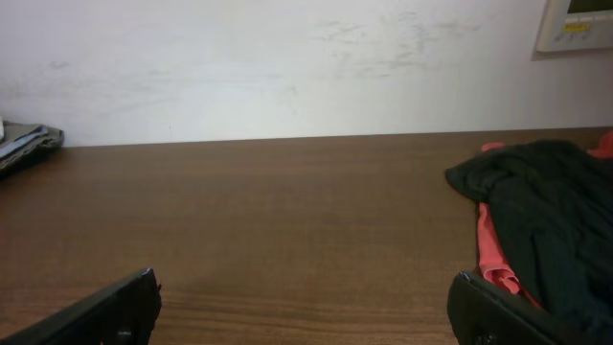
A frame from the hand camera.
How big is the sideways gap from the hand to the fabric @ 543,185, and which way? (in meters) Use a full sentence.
Centering the tool tip on the fabric @ 543,185 calls for a sideways translation of 0.288 m right.

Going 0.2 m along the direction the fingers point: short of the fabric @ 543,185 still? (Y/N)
Y

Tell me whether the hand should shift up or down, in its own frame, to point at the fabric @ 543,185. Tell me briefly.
It's down.

